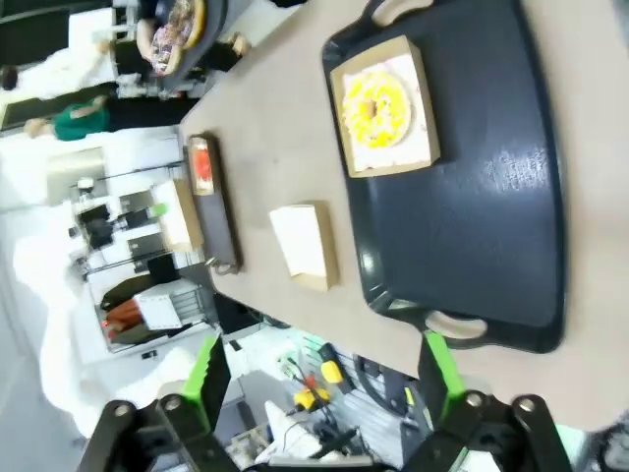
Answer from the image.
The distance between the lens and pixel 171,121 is 266.8 cm.
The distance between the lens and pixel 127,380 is 378.6 cm.
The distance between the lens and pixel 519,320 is 33.5 cm.
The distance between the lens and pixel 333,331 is 64.6 cm.
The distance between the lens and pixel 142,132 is 388.9 cm.
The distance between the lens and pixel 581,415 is 28.0 cm.
